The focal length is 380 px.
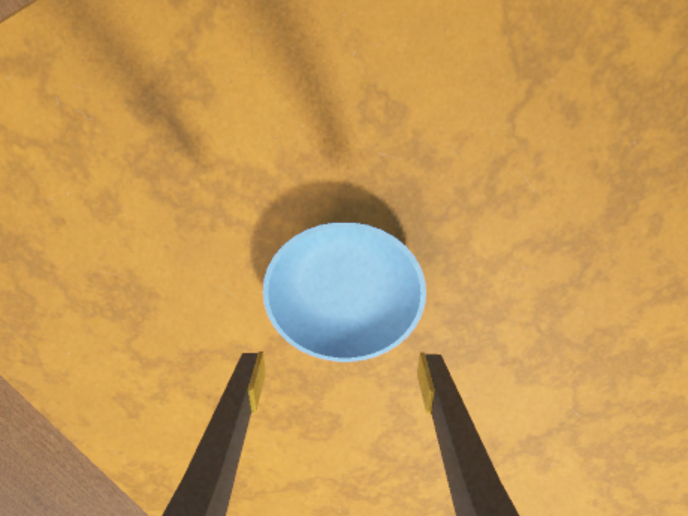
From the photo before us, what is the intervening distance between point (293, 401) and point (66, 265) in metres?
0.18

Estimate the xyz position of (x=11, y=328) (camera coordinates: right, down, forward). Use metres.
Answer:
(-0.228, 0.048, 0.254)

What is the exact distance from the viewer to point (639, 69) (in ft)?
0.60

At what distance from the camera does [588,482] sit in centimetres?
31.8

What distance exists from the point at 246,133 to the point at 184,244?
0.08 metres

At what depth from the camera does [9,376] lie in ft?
0.90

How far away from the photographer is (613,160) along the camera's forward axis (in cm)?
20.2

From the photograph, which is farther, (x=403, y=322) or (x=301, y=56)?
(x=403, y=322)

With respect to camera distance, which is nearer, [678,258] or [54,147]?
[54,147]

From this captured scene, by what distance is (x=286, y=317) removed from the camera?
230 mm

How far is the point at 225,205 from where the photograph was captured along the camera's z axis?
0.21 meters

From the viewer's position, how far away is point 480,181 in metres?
0.21

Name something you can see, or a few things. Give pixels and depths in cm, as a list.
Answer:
- bowl [344, 292]: 23.4 cm

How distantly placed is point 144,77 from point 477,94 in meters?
0.17

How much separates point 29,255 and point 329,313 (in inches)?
7.44

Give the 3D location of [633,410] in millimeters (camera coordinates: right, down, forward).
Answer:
(212, 112, 281)

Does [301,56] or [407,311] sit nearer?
[301,56]

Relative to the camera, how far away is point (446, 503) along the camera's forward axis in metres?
0.33
